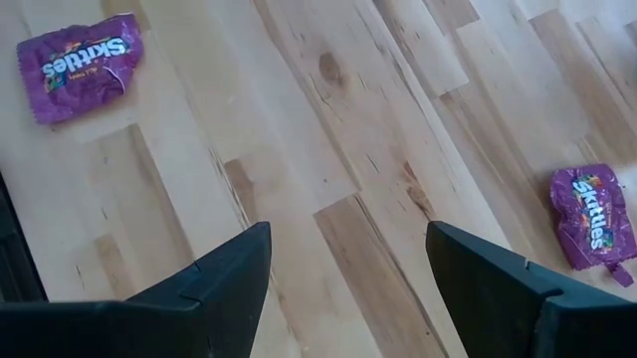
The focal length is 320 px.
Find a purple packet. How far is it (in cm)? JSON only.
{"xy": [78, 61], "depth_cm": 23.4}
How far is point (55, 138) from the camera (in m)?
0.231
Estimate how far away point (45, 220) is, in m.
0.220
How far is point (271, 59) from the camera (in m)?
0.264
